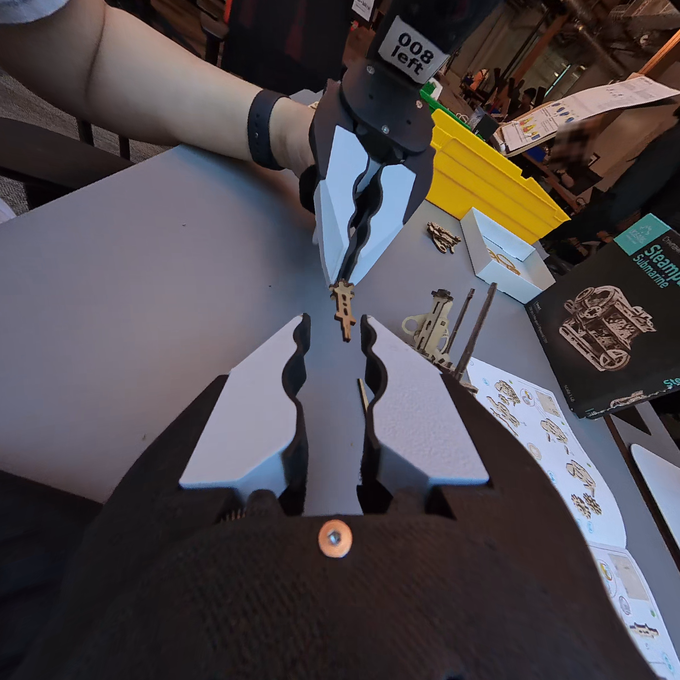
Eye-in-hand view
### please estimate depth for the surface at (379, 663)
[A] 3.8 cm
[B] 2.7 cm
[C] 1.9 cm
A

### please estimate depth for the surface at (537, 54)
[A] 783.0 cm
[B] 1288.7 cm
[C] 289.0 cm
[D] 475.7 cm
D

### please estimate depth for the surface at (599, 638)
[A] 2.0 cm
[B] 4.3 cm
B

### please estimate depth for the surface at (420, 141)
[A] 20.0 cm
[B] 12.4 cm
A

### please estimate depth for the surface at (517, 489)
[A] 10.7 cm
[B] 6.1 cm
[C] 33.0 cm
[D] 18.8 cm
B

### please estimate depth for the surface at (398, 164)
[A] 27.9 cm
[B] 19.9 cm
B

